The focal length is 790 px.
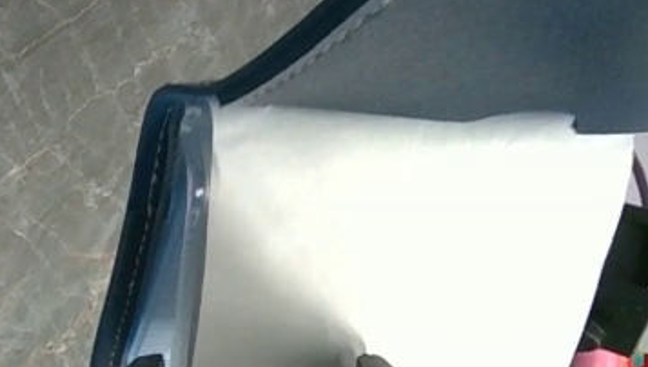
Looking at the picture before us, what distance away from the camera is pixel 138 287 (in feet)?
0.461

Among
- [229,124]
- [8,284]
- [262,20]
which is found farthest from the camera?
[262,20]

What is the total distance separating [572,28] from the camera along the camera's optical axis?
0.099m

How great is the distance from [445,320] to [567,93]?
0.161ft

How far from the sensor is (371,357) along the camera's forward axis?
136 mm

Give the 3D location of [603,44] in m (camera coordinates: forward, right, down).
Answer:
(0.107, 0.036, -0.018)

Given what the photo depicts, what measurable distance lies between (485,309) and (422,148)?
4.0 centimetres

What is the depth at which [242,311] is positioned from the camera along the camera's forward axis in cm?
12.9

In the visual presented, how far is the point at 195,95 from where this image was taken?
118 mm

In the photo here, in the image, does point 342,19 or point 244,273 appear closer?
point 342,19

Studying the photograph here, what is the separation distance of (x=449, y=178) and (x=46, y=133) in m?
0.188

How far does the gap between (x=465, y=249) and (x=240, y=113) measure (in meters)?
0.054

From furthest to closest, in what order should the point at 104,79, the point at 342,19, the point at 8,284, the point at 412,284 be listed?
the point at 104,79 → the point at 8,284 → the point at 412,284 → the point at 342,19

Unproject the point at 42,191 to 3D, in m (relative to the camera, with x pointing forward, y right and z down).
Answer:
(0.283, -0.103, 0.003)

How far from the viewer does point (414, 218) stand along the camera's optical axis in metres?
0.140

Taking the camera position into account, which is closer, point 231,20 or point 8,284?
point 8,284

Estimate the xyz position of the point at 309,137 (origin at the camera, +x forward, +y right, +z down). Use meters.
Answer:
(0.125, -0.003, -0.007)

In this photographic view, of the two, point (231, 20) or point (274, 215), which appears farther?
point (231, 20)

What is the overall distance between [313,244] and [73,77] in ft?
0.620

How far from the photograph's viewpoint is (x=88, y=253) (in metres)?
0.303

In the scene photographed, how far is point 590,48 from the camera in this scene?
108 millimetres

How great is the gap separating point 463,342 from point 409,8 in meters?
0.089

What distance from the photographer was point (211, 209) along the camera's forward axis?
0.394ft
